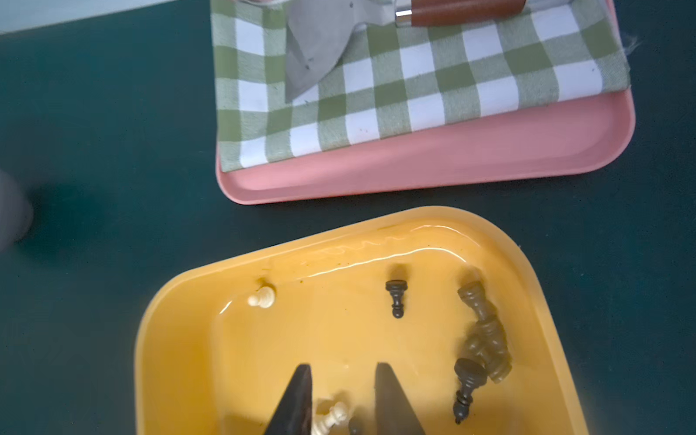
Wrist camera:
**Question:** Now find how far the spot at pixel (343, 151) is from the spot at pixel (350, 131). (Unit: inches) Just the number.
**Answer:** 0.7

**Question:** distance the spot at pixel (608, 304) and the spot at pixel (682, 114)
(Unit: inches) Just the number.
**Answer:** 5.0

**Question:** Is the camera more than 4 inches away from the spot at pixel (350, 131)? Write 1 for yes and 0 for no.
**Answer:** 1

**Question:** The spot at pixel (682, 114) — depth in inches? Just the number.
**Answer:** 8.0

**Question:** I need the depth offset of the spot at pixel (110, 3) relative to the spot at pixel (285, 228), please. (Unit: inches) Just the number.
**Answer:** 3.4

